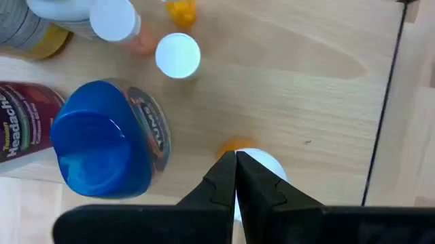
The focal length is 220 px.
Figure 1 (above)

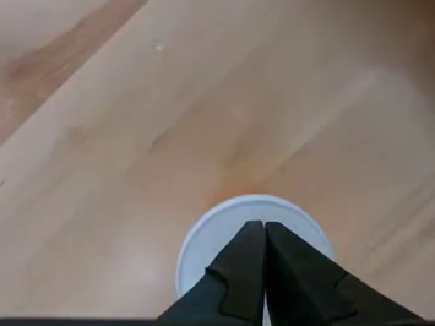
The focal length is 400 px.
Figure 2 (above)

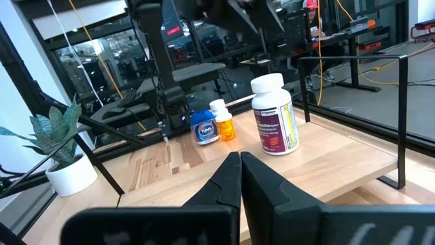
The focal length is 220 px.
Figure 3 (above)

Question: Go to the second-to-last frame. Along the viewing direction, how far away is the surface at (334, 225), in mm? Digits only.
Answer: 174

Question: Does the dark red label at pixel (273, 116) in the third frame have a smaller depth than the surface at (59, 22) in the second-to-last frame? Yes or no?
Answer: no

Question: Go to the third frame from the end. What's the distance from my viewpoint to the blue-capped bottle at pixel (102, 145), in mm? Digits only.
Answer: 102

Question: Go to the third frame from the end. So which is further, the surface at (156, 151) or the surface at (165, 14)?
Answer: surface at (165, 14)

